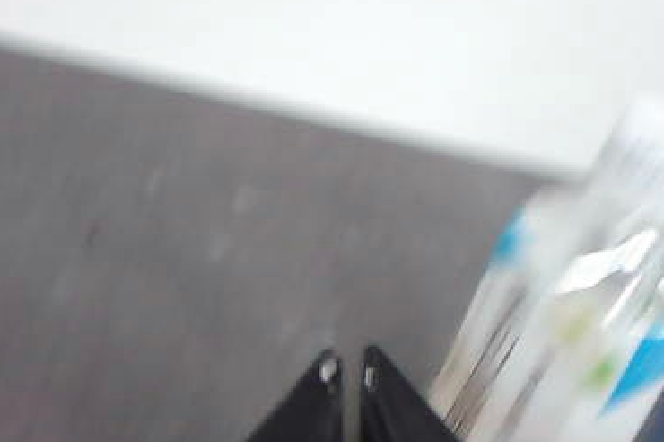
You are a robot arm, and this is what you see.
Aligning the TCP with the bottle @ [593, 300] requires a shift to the right.
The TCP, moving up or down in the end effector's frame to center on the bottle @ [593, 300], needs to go 3.8 cm down.
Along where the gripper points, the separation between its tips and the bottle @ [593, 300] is 9.1 cm.
